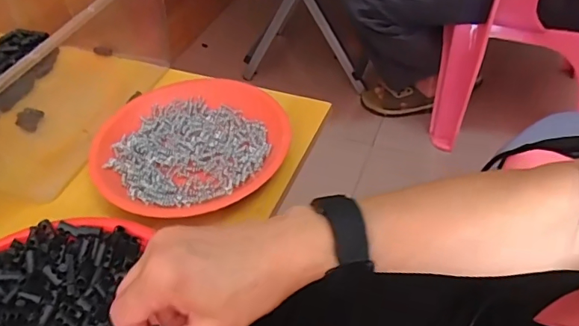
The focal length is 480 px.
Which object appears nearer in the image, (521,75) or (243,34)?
(521,75)

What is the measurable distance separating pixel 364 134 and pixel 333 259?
3.337ft

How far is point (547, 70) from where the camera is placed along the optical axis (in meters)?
1.353

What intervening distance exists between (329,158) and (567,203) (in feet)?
3.138

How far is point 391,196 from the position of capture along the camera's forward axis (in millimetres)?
320

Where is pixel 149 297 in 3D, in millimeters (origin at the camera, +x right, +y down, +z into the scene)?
(-80, 77, 276)

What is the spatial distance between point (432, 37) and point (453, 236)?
0.832m

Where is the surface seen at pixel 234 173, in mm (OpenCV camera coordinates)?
(-53, 11, 469)

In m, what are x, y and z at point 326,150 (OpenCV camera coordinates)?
(0.098, -0.032, 1.269)

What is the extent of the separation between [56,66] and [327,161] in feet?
2.487

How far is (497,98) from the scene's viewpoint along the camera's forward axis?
4.503ft

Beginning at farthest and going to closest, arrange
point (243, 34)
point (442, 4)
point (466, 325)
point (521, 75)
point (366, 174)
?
point (243, 34), point (521, 75), point (366, 174), point (442, 4), point (466, 325)

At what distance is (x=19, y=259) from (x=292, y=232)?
0.234m

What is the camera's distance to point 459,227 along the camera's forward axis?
12.34 inches

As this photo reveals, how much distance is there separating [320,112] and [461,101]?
0.745 meters

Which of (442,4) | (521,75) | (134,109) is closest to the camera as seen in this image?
(134,109)

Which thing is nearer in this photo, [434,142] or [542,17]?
[542,17]

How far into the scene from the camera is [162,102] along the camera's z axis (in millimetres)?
543

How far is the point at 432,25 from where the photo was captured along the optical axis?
3.312 ft

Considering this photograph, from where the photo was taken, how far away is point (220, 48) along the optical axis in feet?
5.307

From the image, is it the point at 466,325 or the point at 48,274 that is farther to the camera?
the point at 466,325

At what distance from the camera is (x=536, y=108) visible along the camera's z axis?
1409 mm

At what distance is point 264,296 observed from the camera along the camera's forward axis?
0.288 metres
